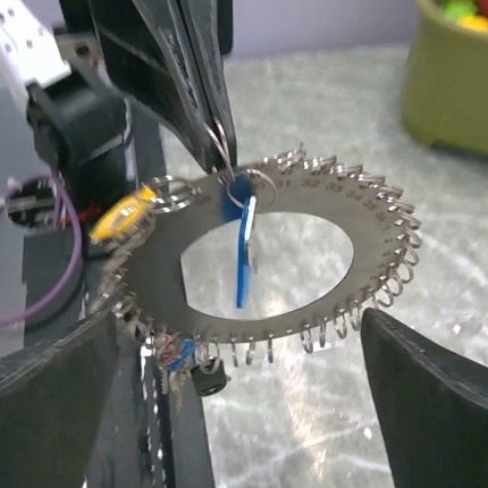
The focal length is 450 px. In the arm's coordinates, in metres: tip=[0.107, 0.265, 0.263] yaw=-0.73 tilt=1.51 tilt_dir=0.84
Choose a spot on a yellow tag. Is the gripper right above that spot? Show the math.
Yellow tag: pixel (129, 208)
Spot straight below the gripper: (250, 478)
Offset right in the picture ≈ -0.038 m
Offset up in the picture ≈ 0.037 m
Picture right, in the arm's axes = (cos(yaw), sin(yaw)) = (cos(-0.73), sin(-0.73)) = (0.745, -0.667)
Picture up, in the arm's axes = (-sin(yaw), cos(yaw)) = (0.667, 0.745)
Move = offset right * picture right + offset up * picture up = -0.038 * (0.745, -0.667) + 0.037 * (0.667, 0.745) = (-0.004, 0.053) m
Target = tip + move = (0.107, 0.265) + (-0.004, 0.053) = (0.103, 0.318) m
Distance to move = sqrt((-0.004)^2 + 0.053^2) = 0.053 m
Lined up (within 0.02 m)? 0.053 >= 0.02, so no
